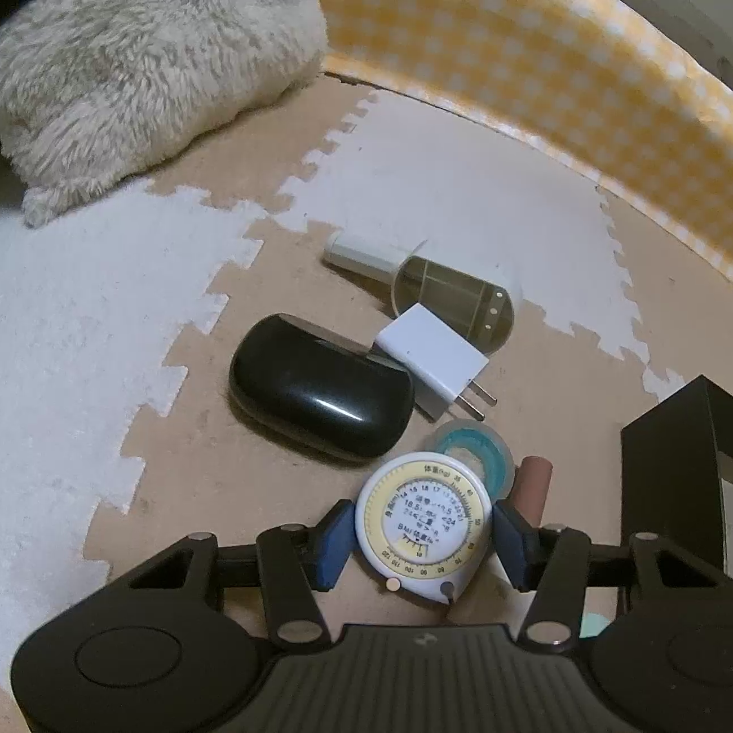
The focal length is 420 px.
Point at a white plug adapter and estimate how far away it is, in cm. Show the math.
Location: (433, 361)
Endpoints: (397, 317), (483, 418)
Size in pixels = √((483 − 397)² + (418 − 317)²) = 133 px
Real size ≈ 6.6 cm
Distance from the camera = focal length × real size / size in pixels = 420 × 6.6 / 133 = 20.8 cm
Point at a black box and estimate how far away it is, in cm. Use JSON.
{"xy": [718, 490], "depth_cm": 15.7}
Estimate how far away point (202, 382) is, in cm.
17.3
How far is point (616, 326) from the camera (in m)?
0.30
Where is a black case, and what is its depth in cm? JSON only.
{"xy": [321, 394], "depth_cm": 16.2}
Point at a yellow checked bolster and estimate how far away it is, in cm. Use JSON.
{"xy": [594, 113], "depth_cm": 35.8}
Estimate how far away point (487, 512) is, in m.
0.15
